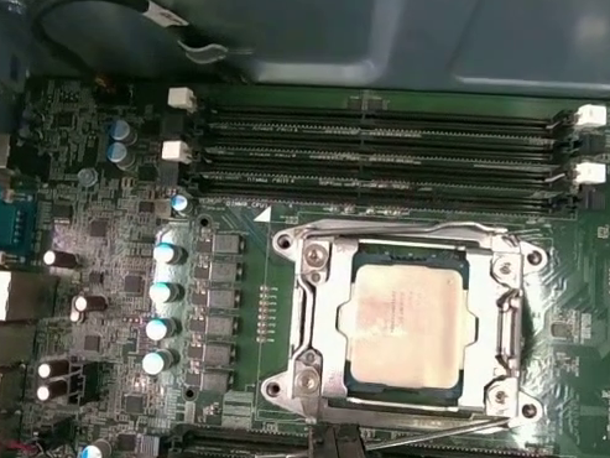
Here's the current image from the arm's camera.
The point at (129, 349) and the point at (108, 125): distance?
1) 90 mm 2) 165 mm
1
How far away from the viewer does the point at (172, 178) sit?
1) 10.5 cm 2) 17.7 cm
2
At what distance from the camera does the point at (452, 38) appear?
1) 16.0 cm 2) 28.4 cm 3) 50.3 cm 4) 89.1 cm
1
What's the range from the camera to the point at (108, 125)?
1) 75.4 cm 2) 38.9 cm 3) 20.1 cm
3
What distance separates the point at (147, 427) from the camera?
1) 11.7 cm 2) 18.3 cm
2
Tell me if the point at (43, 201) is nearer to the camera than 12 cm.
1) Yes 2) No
2
